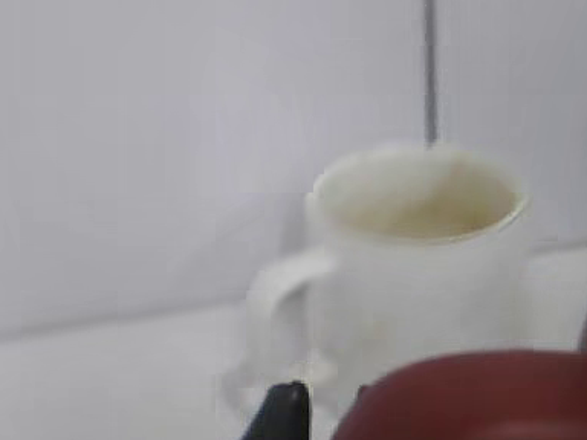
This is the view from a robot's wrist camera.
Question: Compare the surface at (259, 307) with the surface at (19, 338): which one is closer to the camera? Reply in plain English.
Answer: The surface at (259, 307) sits closer.

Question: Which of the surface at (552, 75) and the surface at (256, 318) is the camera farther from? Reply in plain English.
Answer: Probably the surface at (552, 75).

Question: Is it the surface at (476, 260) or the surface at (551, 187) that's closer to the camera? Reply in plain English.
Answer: The surface at (476, 260) is nearer.

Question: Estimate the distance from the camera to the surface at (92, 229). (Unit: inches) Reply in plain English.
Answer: Roughly 13.7 inches from the viewpoint.

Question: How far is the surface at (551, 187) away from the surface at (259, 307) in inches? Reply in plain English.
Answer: About 7.3 inches, straight-line.

